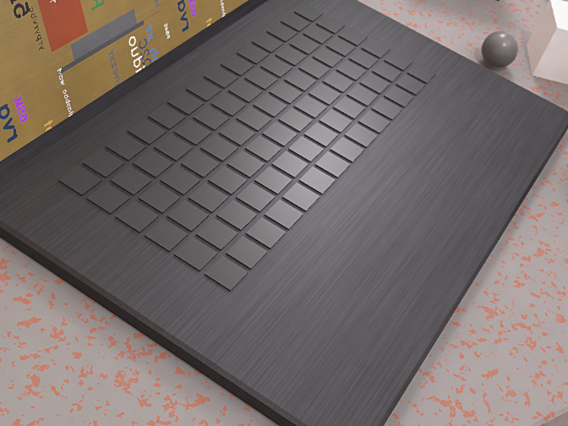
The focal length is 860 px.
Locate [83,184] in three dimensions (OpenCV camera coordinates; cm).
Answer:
(-10.6, -1.5, 45.3)

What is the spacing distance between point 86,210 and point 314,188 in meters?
0.13

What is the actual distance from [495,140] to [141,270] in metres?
0.27

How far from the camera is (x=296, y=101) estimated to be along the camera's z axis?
1.794 ft

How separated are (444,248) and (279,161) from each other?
108mm

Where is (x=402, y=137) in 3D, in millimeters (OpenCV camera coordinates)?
(76, -48, 546)

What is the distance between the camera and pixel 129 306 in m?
0.41

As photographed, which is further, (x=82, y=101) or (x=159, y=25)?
(x=159, y=25)

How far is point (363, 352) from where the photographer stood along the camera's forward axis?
1.371 ft

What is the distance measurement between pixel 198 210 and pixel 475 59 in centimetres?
29.9

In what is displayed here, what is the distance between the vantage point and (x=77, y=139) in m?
0.48

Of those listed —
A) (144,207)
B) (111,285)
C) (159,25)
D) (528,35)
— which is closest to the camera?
(111,285)

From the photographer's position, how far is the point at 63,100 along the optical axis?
0.47m

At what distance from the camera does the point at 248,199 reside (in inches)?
18.64

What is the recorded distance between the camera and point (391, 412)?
40.0cm

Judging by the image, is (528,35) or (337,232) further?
(528,35)

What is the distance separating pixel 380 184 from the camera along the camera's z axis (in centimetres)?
50.9
